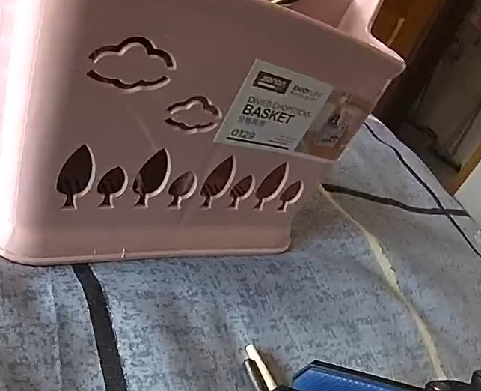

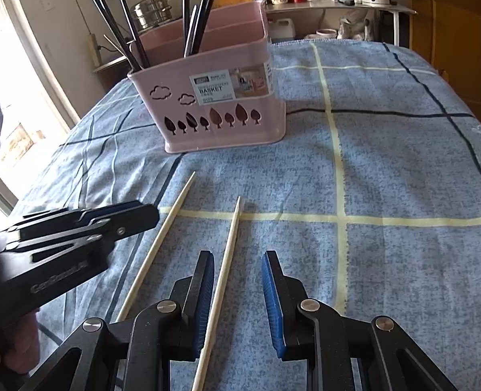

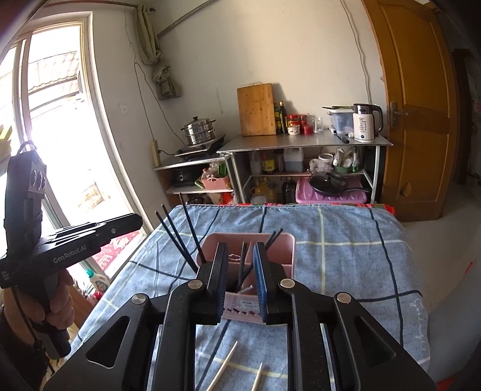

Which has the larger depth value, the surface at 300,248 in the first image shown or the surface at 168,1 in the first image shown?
It would be the surface at 300,248 in the first image shown.
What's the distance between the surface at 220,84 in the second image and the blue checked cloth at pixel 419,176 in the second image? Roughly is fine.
Around 20 cm.
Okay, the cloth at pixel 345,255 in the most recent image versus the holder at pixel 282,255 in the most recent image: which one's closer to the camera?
It's the holder.
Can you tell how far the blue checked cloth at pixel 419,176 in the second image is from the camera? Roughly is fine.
Roughly 18 cm.
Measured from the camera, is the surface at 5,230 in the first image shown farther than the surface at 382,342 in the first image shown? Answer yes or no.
no
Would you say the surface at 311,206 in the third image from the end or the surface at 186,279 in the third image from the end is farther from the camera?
Farther: the surface at 311,206 in the third image from the end
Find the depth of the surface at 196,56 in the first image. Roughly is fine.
Somewhere near 13 cm.
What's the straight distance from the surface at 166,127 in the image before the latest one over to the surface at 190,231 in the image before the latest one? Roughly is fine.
Looks like 13 cm.
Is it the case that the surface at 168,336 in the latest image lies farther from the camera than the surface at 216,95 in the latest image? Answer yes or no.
no
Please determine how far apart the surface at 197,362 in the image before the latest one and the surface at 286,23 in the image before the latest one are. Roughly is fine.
It comes to 156 cm.
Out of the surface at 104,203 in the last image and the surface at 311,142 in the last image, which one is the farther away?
The surface at 104,203 in the last image is farther.
